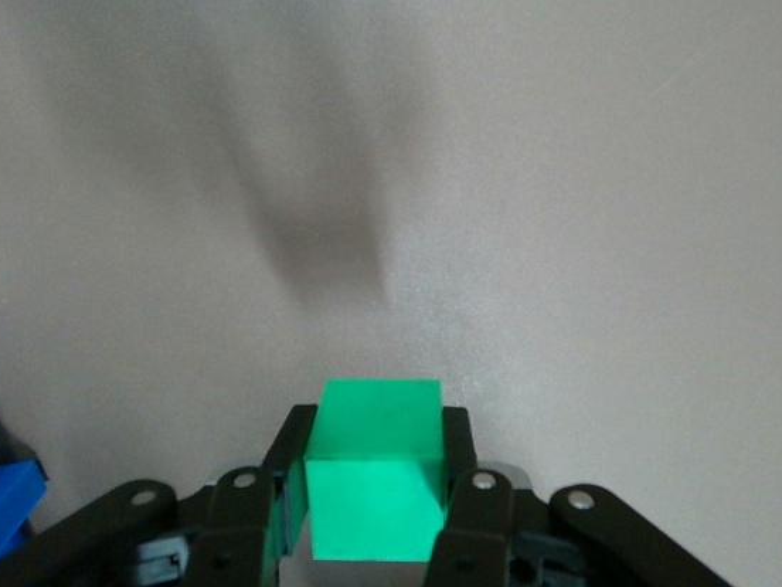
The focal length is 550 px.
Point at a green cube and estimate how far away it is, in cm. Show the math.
Location: (374, 482)
Edge pixels: (375, 379), (375, 562)
Size in the image = 562 - 379 = 183 px
True size ~ 4.6 cm
Depth = focal length * true size / size in the image = 550 * 4.6 / 183 = 13.8 cm
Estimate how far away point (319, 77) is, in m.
0.21
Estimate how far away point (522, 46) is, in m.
0.21
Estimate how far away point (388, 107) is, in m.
0.21
